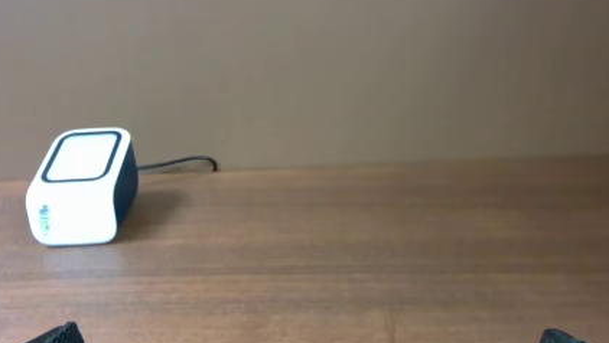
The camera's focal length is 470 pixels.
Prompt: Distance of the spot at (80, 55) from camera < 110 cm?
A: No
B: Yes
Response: B

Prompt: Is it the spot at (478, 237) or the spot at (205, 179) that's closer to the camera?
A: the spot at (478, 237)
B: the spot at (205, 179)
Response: A

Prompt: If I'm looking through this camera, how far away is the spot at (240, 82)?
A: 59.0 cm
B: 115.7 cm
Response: A

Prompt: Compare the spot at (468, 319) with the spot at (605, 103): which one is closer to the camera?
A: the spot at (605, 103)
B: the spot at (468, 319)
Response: B

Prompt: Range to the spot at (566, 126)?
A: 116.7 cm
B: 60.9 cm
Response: B

